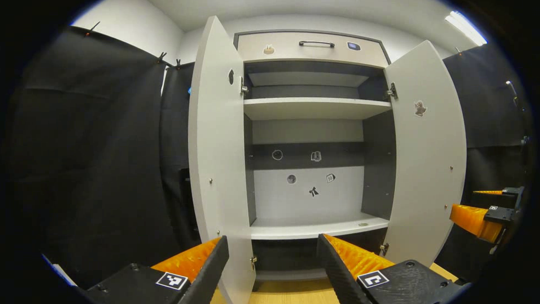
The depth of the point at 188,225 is 84 centimetres.
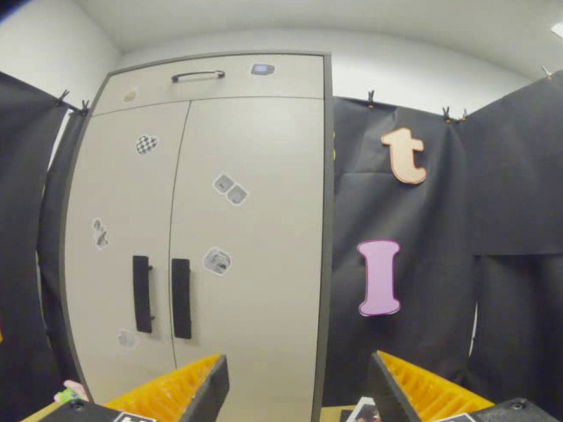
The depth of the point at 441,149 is 107 centimetres.
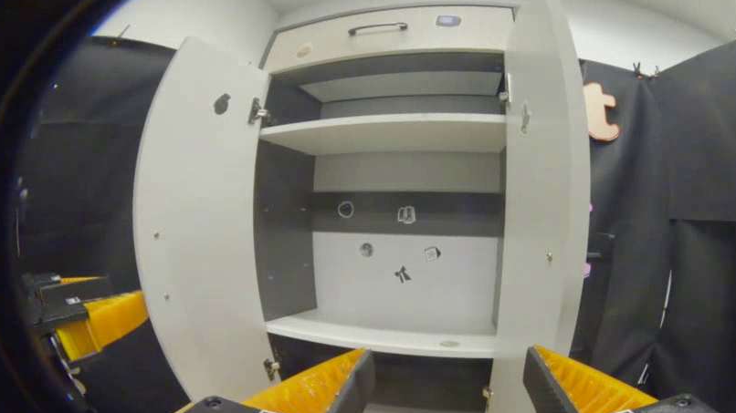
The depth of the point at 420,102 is 77 centimetres.
